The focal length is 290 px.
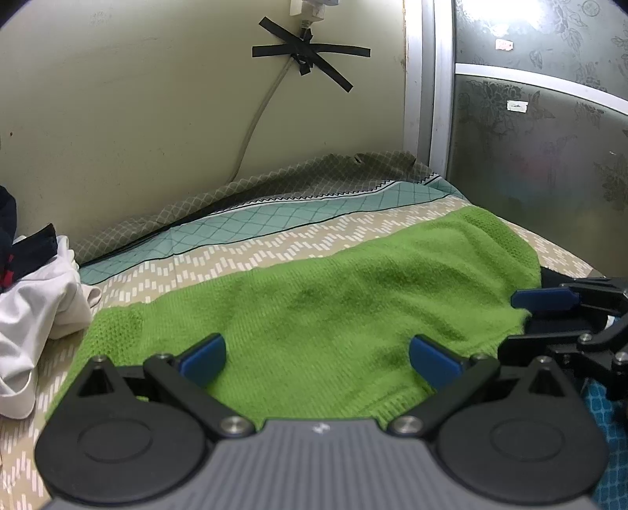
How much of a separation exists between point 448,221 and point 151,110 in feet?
1.32

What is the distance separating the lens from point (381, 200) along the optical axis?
0.45m

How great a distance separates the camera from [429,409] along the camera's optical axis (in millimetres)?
64

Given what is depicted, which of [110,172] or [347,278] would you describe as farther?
[110,172]

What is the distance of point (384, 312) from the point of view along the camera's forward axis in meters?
0.17

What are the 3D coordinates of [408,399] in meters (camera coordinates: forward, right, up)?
(0.128, 0.043, -0.062)

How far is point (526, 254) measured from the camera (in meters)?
0.24

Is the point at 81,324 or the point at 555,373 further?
the point at 81,324

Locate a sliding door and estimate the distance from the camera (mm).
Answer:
(530,157), 389 mm

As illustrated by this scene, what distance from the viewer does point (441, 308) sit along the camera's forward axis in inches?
7.06

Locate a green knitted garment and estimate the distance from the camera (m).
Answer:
(314, 306), 0.171 m

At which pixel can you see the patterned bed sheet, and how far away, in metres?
(243, 255), 0.299 metres

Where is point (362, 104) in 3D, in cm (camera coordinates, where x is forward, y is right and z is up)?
(50.3, 8.5, 32.5)

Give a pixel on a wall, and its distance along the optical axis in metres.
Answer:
(137,118), 0.309 metres

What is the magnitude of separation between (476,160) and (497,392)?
0.54 meters

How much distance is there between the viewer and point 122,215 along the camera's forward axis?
355mm

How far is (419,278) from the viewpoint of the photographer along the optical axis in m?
0.19

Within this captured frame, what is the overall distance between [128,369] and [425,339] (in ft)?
0.42

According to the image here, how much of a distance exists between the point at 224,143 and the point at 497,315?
41.8 cm

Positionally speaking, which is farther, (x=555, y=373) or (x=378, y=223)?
(x=378, y=223)

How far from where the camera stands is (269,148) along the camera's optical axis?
44.6cm
